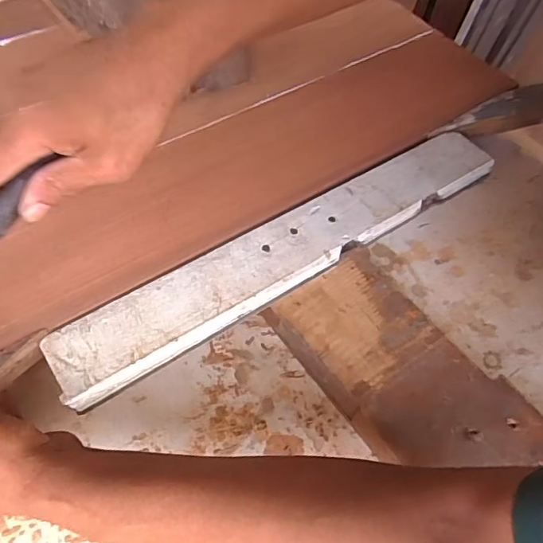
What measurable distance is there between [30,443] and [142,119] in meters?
0.215

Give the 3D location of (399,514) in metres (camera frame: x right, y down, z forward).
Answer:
(0.070, 0.134, 0.277)

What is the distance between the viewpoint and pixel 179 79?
1.008 feet

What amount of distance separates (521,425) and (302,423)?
174 mm

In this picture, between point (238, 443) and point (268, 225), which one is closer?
point (238, 443)

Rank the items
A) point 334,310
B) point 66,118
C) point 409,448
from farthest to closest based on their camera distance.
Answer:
point 334,310 → point 409,448 → point 66,118

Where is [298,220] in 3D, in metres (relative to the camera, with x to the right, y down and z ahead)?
(0.026, -0.048, 0.477)

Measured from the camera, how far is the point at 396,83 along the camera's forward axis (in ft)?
1.996

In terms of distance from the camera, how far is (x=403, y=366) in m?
0.423

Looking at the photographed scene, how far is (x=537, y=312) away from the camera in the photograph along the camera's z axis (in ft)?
1.657

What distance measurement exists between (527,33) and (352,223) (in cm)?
117.8

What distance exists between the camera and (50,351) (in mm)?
392

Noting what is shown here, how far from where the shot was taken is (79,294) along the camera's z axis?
42.4cm

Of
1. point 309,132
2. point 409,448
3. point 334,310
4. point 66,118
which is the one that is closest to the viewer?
point 66,118

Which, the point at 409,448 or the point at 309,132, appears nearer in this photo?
the point at 409,448

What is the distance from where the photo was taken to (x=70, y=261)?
1.447 feet

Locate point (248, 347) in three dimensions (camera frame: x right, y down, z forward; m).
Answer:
(-0.022, 0.072, 0.475)

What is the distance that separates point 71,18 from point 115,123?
1.307 feet

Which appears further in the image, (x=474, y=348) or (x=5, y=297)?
(x=474, y=348)

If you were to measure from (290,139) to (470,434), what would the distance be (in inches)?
13.16

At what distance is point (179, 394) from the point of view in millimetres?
445

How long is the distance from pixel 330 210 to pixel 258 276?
0.104 metres

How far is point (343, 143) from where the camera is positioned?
0.540 m
